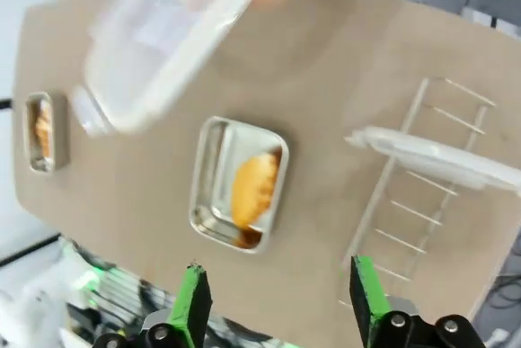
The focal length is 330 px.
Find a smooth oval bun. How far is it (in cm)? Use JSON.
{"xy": [254, 182], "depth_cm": 45.3}
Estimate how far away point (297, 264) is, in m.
0.51
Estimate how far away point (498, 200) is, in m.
0.38
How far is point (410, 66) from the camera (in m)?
0.38
